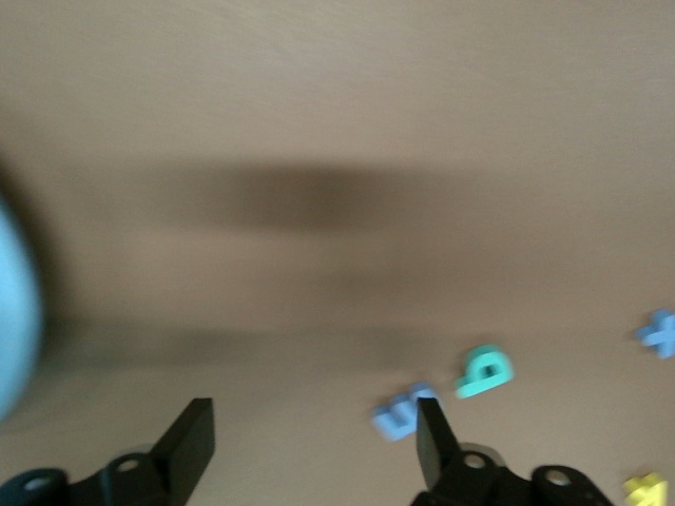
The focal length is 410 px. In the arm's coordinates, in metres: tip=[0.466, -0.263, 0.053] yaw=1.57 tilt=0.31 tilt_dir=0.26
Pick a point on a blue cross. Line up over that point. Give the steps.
Blue cross: pixel (657, 336)
Where the gripper would land: (311, 329)
Offset right in the image ≈ 0.201 m
Offset up in the image ≈ -0.017 m
Image right, in the arm's axes = (cos(yaw), sin(yaw)) = (cos(1.57), sin(1.57)) = (0.001, 1.000)
Image up, in the arm's axes = (-sin(yaw), cos(yaw)) = (-1.000, 0.001)
Move = offset right · image right + offset up · image up = 0.201 · (0.001, 1.000) + (-0.017) · (-1.000, 0.001) = (0.017, 0.201) m
Goal = tip + move = (0.466, -0.263) + (0.017, 0.201) = (0.483, -0.062) m
Length of the move = √(0.017² + 0.201²) = 0.202 m
Lined up before moving (within 0.02 m)? 0.202 ≥ 0.02, so no
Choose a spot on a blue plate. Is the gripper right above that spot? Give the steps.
Blue plate: pixel (19, 289)
Where the gripper would land: (311, 329)
Offset right in the image ≈ -0.125 m
Offset up in the image ≈ 0.043 m
Image right, in the arm's axes = (cos(yaw), sin(yaw)) = (cos(1.57), sin(1.57)) = (0.001, 1.000)
Image up, in the arm's axes = (-sin(yaw), cos(yaw)) = (-1.000, 0.001)
Move = offset right · image right + offset up · image up = -0.125 · (0.001, 1.000) + 0.043 · (-1.000, 0.001) = (-0.043, -0.125) m
Goal = tip + move = (0.466, -0.263) + (-0.043, -0.125) = (0.423, -0.388) m
Length of the move = √((-0.043)² + (-0.125)²) = 0.132 m
Lined up (within 0.02 m)? 0.132 ≥ 0.02, so no
